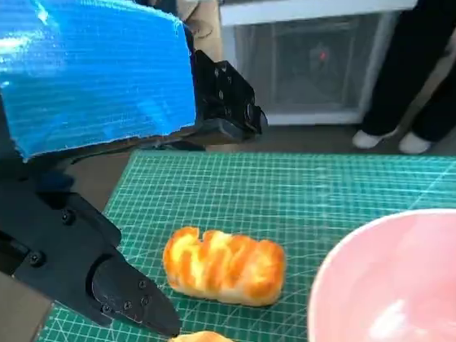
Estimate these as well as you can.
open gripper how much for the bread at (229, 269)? 6.0 cm
